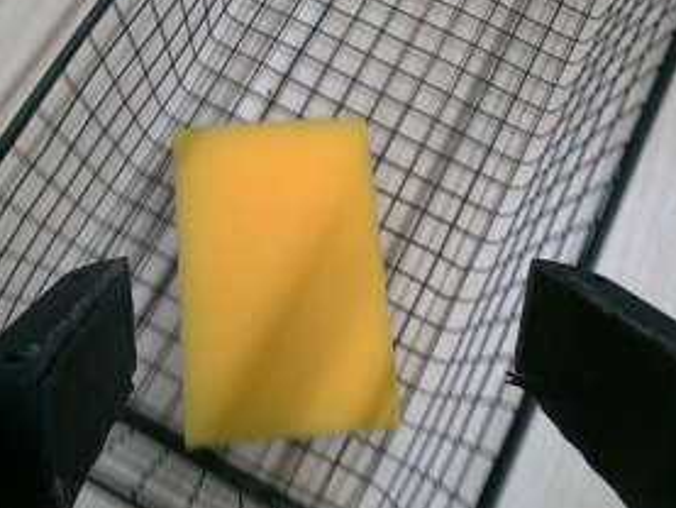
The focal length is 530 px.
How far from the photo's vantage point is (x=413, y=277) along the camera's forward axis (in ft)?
0.702

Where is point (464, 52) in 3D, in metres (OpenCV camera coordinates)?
(0.055, -0.088, 0.239)

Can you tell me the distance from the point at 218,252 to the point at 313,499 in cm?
9.6

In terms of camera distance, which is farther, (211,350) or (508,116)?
(508,116)

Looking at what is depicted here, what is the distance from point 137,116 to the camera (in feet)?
0.630

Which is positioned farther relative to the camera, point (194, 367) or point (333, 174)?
point (333, 174)

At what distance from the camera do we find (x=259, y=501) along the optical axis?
18.8cm

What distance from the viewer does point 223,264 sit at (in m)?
0.170

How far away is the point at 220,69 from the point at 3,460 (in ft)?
0.624

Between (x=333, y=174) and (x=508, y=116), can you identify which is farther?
(x=508, y=116)

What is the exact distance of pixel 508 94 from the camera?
0.237 meters

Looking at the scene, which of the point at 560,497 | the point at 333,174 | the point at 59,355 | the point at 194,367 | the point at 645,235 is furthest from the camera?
the point at 645,235

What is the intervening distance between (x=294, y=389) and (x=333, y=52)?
14.5cm

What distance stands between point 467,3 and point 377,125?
2.92 inches

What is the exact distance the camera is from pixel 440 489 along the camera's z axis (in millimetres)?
199

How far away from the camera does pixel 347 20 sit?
23.4 centimetres

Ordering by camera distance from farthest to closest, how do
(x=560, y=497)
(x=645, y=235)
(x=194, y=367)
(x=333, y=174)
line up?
(x=645, y=235)
(x=560, y=497)
(x=333, y=174)
(x=194, y=367)

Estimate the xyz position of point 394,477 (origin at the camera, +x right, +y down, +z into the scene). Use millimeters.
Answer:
(20, 82, 198)

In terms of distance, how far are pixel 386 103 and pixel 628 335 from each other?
0.170 meters

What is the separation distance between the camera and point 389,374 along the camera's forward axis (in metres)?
0.171

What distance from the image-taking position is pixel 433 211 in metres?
0.221

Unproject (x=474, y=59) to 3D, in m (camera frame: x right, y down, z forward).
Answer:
(0.059, -0.085, 0.239)

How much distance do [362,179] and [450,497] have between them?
11.9 cm
